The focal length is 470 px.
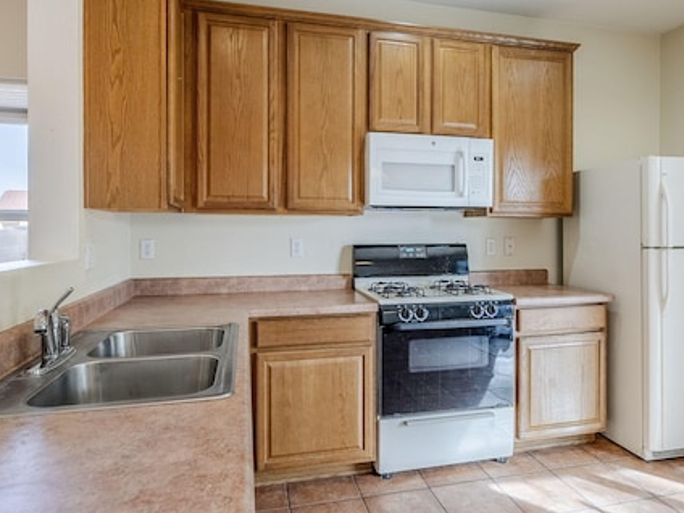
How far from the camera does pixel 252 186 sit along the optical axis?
2428 millimetres

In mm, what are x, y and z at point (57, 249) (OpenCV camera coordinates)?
(-1019, -31, 1757)

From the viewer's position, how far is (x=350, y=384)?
2320 millimetres

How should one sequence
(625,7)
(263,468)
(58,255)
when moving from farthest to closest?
1. (625,7)
2. (263,468)
3. (58,255)

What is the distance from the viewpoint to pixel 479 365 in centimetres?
244

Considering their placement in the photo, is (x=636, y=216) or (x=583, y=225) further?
(x=583, y=225)

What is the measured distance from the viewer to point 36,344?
146 cm

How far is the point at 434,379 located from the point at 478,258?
978 mm

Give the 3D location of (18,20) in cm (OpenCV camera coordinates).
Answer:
(-170, -125, 251)

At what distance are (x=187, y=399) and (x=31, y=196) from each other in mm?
1134

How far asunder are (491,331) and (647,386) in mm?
868

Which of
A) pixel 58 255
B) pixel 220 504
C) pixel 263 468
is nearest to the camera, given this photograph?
pixel 220 504

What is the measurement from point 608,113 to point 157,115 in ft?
9.61

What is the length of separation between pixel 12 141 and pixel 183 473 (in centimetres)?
271

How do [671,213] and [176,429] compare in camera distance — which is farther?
[671,213]

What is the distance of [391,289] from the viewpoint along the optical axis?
2.63m

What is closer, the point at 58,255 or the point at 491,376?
the point at 58,255

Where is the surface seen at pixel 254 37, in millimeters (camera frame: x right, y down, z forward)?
(-442, -1119, 2371)

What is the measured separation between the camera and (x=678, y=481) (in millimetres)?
2292

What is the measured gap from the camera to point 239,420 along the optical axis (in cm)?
101

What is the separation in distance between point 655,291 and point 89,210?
268 cm

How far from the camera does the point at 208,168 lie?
2381 millimetres

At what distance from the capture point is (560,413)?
8.48ft
